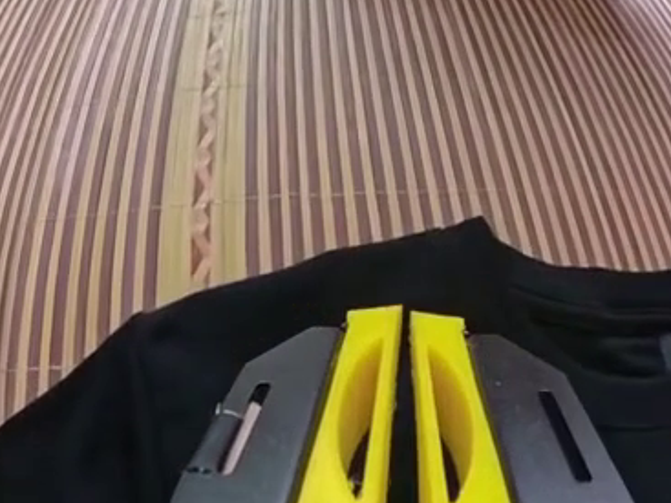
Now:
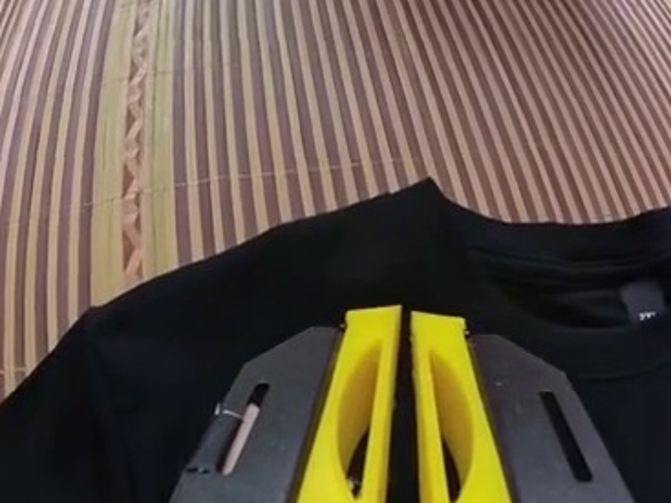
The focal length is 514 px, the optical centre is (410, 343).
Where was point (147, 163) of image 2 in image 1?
[218, 174]
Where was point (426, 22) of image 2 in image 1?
[492, 57]
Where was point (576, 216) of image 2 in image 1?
[629, 257]
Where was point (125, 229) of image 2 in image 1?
[194, 237]
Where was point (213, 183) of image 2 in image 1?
[283, 199]
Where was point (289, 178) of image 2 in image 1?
[358, 201]
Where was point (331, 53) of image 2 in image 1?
[400, 81]
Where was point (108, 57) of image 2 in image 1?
[182, 66]
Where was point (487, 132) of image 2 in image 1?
[547, 169]
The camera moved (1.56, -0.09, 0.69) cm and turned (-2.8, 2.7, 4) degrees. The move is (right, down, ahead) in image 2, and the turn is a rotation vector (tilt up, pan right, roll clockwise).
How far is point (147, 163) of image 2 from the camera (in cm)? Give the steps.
Match in image 1: (218, 174)
Lens distortion: too large to triangulate
Depth by eye ≈ 23.2 cm
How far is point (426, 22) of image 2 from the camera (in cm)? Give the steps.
Match in image 1: (492, 57)
Lens distortion: too large to triangulate
Depth by eye ≈ 30.1 cm
